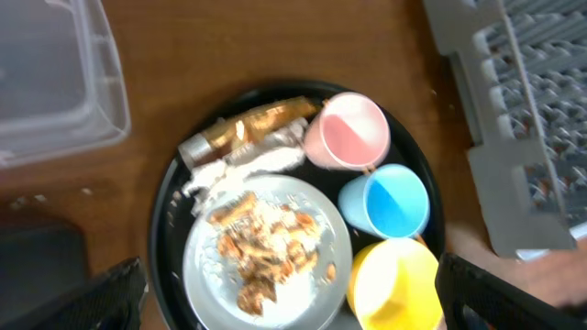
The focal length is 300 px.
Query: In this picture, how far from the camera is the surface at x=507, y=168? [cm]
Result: It's 40.3cm away.
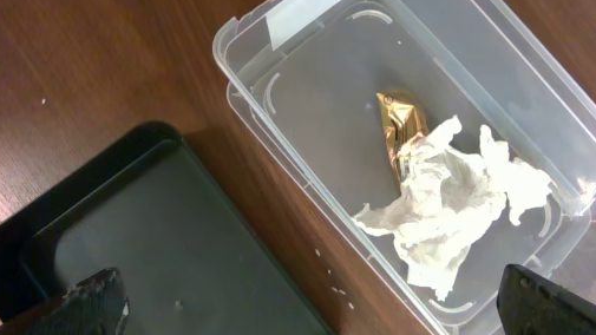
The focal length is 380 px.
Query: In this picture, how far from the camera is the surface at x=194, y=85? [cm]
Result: It's 35.9cm away.
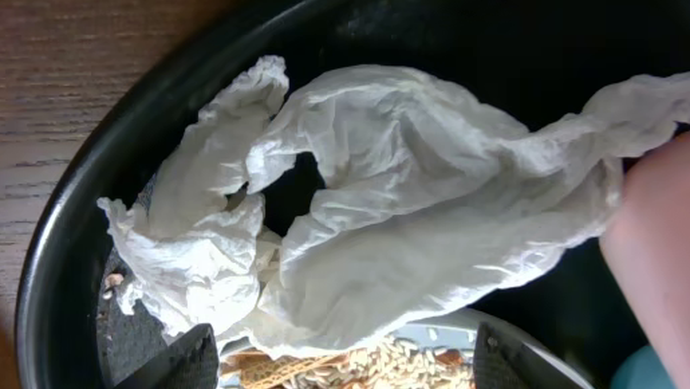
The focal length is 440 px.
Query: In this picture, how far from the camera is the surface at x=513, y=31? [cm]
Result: It's 10.5cm away.
